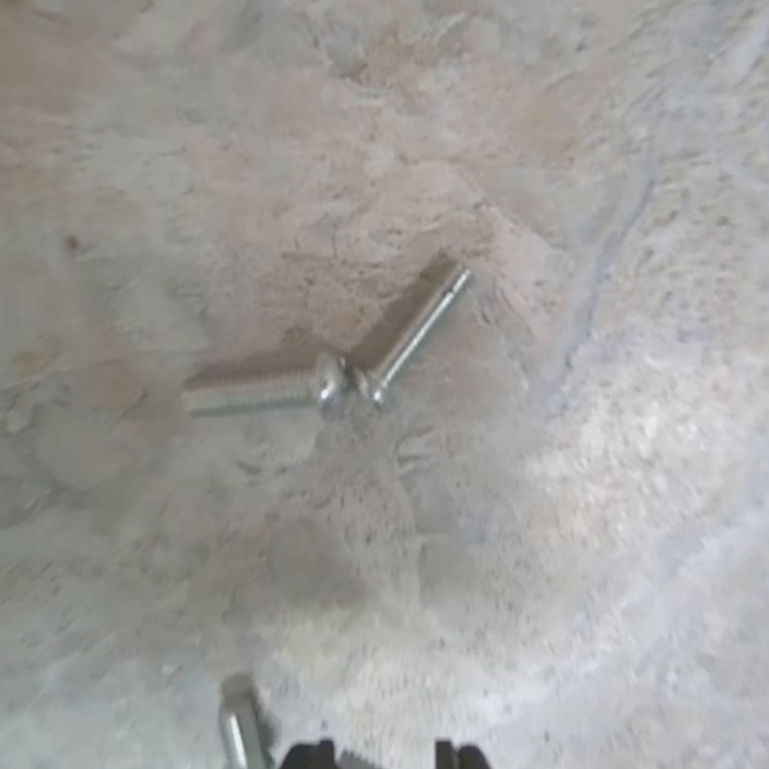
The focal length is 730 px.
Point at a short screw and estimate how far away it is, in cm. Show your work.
Pixel: (315, 383)
Endpoints: (186, 384), (348, 384)
Size in pixels = 348 - 186 = 162 px
Actual size ≈ 2.2 cm
Depth = focal length * actual size / size in pixels = 730 * 2.2 / 162 = 9.9 cm
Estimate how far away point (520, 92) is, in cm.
9.3
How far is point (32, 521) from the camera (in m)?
0.11
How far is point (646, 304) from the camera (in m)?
0.10
